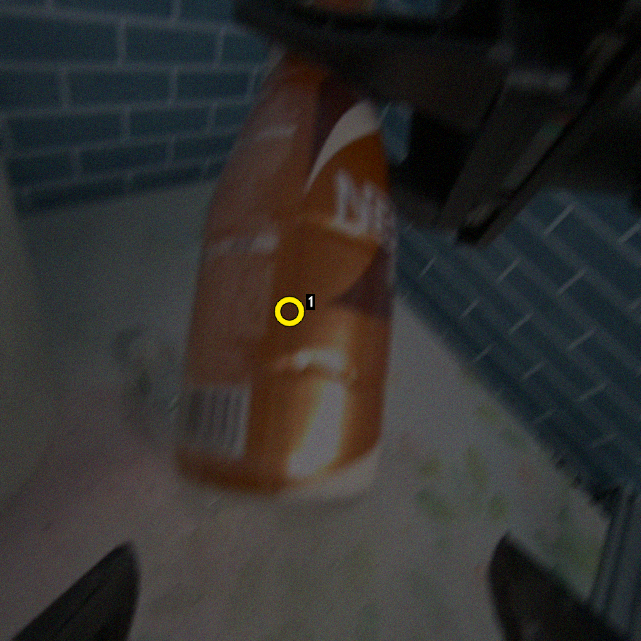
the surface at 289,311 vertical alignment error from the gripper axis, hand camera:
up by 56 millimeters
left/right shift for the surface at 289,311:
left by 4 millimeters
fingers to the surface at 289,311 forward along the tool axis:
21 millimeters
